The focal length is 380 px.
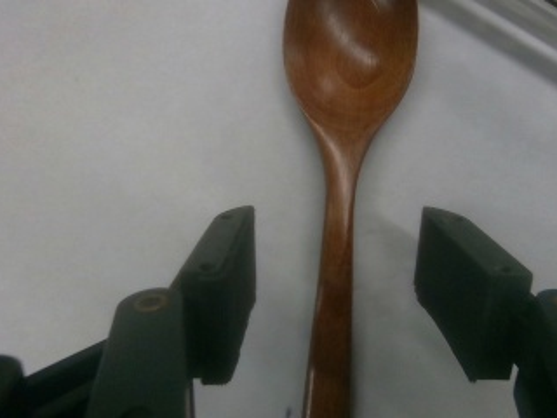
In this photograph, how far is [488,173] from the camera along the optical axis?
0.388 feet

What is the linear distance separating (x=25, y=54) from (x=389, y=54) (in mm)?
128

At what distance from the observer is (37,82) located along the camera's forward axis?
0.459ft

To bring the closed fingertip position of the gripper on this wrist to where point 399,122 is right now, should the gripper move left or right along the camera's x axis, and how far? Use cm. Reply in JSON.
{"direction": "right", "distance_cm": 2.4}

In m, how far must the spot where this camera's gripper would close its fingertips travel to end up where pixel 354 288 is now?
0.02

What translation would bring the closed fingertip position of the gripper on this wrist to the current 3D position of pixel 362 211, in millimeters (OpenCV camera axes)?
(12, -8, 11)

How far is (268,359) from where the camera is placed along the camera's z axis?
12.3 cm

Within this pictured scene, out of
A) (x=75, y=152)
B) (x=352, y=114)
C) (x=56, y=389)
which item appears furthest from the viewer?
(x=75, y=152)

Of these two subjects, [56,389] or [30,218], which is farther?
[30,218]

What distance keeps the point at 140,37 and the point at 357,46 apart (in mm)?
78

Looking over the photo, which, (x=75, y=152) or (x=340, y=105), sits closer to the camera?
(x=340, y=105)

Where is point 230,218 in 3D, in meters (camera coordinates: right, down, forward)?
(-0.011, 0.002, 0.092)

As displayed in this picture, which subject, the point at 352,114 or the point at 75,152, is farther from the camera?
the point at 75,152

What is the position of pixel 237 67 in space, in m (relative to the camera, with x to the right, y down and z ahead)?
(-0.014, -0.049, 0.132)

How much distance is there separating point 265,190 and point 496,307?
7.9cm

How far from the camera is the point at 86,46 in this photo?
139 millimetres

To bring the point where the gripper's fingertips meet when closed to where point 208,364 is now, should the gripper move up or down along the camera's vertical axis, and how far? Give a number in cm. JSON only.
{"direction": "down", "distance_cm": 2.1}

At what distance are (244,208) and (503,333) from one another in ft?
0.21

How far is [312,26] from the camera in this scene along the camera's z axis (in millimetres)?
115

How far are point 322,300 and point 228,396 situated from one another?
0.04m

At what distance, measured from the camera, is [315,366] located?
0.11m

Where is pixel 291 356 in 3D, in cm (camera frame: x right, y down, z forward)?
(0.4, 4.8, 12.2)

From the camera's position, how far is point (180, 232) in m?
0.13

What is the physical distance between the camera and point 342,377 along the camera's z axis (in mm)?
112

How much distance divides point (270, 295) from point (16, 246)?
90 mm

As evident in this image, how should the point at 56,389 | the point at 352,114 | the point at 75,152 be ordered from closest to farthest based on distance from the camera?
the point at 56,389 → the point at 352,114 → the point at 75,152

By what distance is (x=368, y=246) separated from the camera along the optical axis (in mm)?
121
